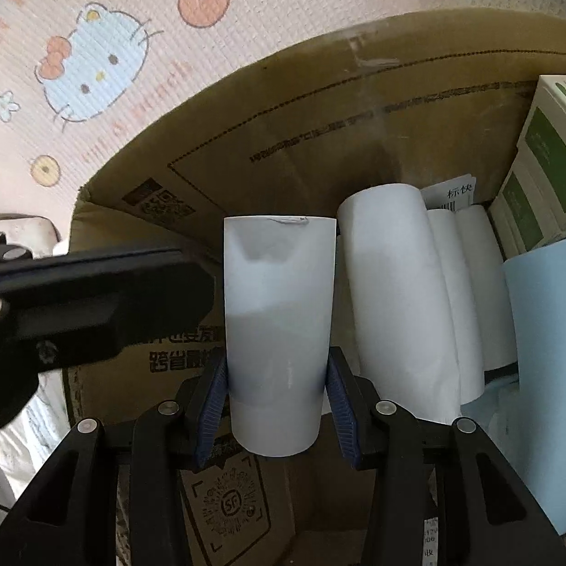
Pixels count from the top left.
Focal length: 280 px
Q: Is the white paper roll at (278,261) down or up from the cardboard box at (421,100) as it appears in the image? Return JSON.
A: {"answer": "down"}
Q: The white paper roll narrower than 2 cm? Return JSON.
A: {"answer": false}
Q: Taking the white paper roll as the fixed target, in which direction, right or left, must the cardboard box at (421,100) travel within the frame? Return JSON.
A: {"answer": "left"}
